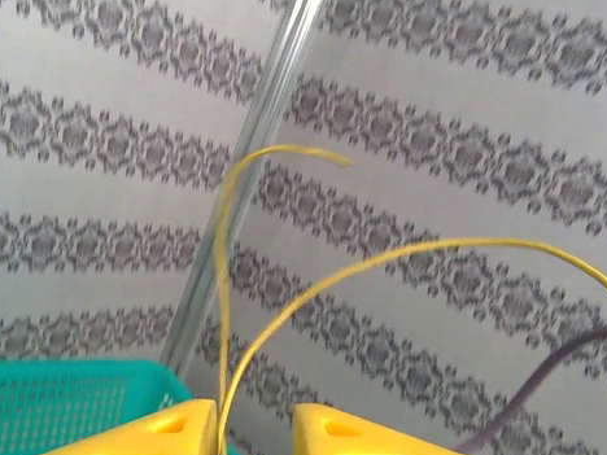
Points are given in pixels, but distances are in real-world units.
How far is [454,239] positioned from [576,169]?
0.471 ft

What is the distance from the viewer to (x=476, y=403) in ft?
1.965

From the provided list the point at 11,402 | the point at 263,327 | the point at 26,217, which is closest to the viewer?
the point at 11,402

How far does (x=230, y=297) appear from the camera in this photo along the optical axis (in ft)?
2.607

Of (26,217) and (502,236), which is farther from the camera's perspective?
(502,236)

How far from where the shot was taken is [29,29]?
464mm

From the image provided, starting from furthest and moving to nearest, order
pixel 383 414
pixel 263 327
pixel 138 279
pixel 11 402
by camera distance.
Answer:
pixel 263 327 → pixel 138 279 → pixel 383 414 → pixel 11 402

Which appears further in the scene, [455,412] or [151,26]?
[455,412]

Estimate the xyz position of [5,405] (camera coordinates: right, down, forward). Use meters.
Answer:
(-0.301, 0.180, 0.483)

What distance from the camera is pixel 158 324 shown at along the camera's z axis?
0.789 m

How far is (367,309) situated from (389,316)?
0.031 metres

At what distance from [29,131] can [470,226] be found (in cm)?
49.8

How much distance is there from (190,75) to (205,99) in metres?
0.044

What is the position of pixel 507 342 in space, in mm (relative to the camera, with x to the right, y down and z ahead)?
(225, 128, 586)

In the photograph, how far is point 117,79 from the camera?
561mm

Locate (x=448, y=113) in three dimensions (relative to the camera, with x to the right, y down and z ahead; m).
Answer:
(0.172, -0.136, 0.633)

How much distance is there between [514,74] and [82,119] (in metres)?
0.484

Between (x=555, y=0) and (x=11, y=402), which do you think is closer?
(x=11, y=402)

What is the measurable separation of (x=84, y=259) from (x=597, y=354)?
1.923ft

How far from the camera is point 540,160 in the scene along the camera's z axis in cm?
57.9

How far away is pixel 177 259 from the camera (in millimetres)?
762

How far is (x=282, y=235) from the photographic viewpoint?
0.750 meters

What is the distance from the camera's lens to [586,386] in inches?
21.44
